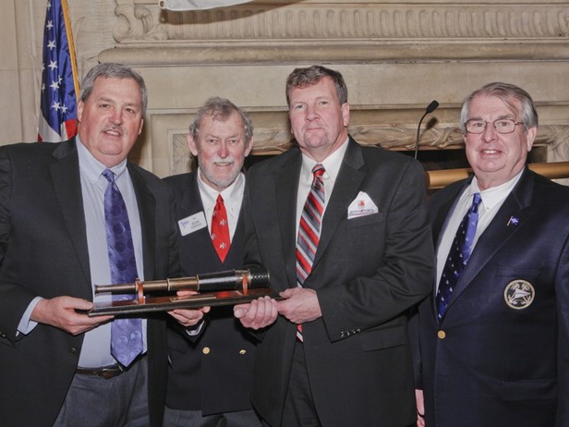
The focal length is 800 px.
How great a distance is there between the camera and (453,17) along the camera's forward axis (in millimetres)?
5319

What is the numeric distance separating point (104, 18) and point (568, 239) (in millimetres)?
3239

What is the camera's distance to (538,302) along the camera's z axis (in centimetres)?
287

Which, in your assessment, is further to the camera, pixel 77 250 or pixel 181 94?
pixel 181 94

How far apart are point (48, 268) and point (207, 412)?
112 centimetres

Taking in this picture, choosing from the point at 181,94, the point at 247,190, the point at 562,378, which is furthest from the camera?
the point at 181,94

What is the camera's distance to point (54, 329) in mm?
2831

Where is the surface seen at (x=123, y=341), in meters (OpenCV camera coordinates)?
(-0.59, 0.47, 2.94)

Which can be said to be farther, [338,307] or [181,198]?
[181,198]

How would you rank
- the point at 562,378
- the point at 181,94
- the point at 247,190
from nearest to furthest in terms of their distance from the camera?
the point at 562,378
the point at 247,190
the point at 181,94

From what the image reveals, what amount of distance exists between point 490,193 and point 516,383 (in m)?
0.73

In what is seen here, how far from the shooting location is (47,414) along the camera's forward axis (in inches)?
111

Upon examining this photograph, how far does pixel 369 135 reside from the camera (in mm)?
5277

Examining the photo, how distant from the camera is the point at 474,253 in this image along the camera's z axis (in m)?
2.98

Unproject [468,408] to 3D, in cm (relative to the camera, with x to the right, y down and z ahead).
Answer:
(68, 72, 296)

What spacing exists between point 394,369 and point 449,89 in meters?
2.68

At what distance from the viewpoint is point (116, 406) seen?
2987mm

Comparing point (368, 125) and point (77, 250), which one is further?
point (368, 125)

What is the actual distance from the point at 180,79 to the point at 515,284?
276 cm

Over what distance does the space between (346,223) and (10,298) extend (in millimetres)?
1247

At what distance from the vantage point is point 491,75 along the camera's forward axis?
5.32 metres

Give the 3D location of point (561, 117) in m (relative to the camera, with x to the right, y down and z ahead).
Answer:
(1.90, -0.66, 5.49)

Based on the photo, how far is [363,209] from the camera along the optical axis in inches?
121
